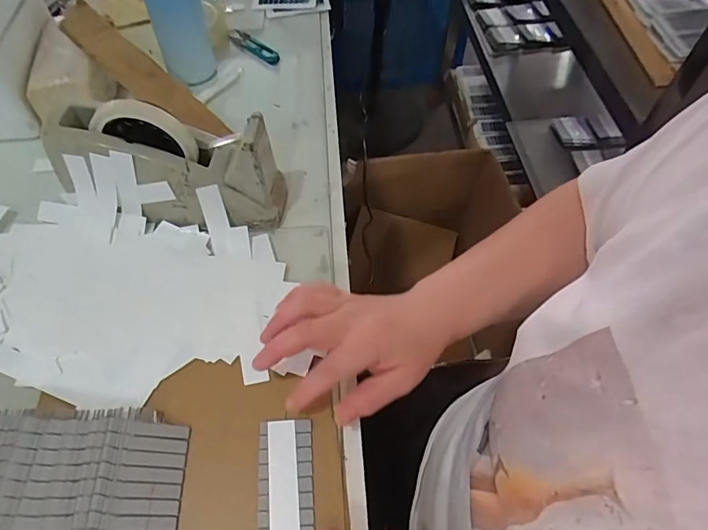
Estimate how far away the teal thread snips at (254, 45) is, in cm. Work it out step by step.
Opposite edges: (229, 32), (279, 60)
Physical size ≈ 8.2 cm
Apparent size = √((279 - 229)² + (60 - 32)²) = 57 px
Focal length ≈ 460 px
Depth = focal length × physical size / apparent size = 460 × 8.2 / 57 = 66.2 cm
